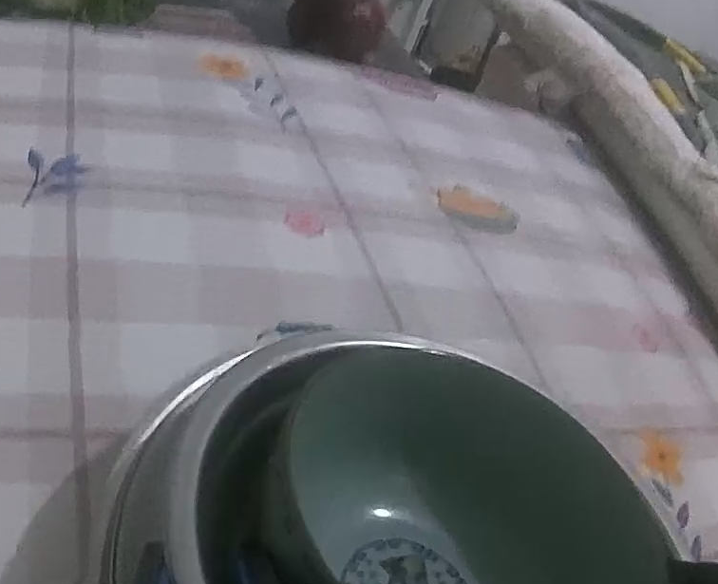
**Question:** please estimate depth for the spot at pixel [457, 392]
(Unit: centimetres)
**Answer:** about 21.9 centimetres

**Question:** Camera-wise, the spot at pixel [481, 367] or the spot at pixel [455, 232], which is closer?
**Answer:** the spot at pixel [481, 367]

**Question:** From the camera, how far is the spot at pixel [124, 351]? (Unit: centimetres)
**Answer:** about 26.1 centimetres

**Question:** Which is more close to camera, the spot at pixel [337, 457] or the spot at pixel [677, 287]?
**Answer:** the spot at pixel [337, 457]

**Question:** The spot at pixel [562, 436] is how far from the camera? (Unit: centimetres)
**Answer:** about 21.7 centimetres

